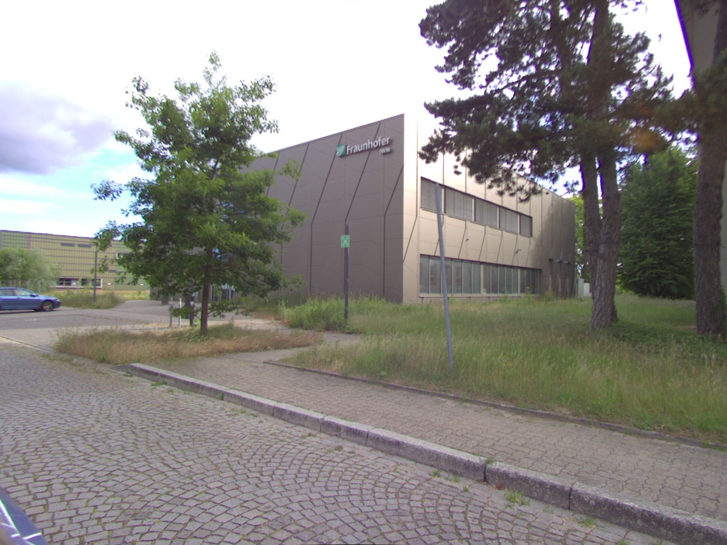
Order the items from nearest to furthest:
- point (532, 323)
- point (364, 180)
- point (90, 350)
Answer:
point (90, 350) < point (532, 323) < point (364, 180)

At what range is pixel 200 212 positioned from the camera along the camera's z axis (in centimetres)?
1149

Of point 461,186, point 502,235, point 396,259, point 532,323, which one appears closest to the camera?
point 532,323

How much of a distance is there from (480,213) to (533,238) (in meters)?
9.29

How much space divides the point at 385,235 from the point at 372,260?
1.51m

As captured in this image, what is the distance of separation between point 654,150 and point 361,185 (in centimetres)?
1783

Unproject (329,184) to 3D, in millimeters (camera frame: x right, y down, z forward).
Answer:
(-1994, -4932, 26144)

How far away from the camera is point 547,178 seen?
9.49 m

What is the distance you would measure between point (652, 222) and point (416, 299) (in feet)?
106

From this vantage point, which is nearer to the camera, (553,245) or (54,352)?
(54,352)

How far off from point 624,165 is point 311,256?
66.3ft

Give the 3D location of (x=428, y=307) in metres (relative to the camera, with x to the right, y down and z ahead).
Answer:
(2.99, 1.55, 20.95)

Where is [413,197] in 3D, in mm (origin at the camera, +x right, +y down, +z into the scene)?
(2549, -3746, 23242)

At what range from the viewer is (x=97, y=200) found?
10231 millimetres

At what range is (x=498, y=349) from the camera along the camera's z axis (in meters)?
8.09

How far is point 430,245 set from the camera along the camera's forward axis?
80.6 feet

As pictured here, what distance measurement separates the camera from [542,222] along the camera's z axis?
38424mm

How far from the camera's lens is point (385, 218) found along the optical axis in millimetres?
23462

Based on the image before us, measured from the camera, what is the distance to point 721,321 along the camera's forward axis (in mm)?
11775

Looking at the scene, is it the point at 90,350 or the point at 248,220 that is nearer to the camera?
the point at 90,350

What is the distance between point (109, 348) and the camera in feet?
31.5

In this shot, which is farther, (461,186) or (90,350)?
(461,186)

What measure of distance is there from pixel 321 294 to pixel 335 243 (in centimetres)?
295
